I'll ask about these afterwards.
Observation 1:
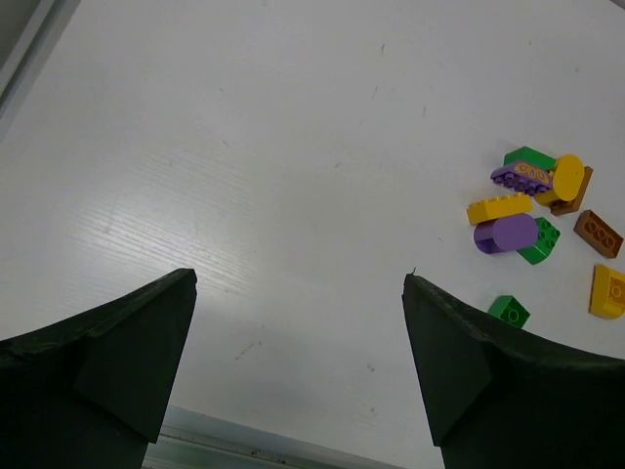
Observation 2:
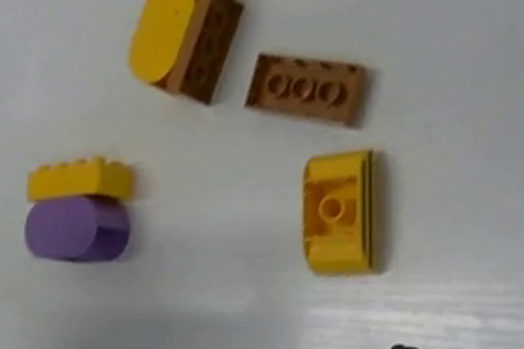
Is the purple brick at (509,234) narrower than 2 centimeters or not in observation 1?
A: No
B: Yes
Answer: A
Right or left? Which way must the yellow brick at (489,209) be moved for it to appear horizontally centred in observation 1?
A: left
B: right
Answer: A
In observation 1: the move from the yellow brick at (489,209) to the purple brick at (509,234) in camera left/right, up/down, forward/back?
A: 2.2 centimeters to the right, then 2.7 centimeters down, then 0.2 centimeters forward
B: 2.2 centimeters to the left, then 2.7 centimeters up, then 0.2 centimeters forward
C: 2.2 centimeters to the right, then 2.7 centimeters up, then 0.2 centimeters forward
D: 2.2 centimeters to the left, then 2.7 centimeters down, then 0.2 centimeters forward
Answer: A
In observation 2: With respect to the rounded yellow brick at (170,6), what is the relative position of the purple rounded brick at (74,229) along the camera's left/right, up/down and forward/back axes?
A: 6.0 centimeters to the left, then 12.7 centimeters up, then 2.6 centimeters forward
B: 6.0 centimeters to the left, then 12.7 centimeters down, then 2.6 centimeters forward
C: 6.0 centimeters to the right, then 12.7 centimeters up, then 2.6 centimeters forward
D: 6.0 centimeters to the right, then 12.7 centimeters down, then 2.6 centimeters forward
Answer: B
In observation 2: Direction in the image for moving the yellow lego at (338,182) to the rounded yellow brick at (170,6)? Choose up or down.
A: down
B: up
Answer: B
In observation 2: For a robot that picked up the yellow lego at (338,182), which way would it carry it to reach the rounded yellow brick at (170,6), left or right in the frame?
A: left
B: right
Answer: A
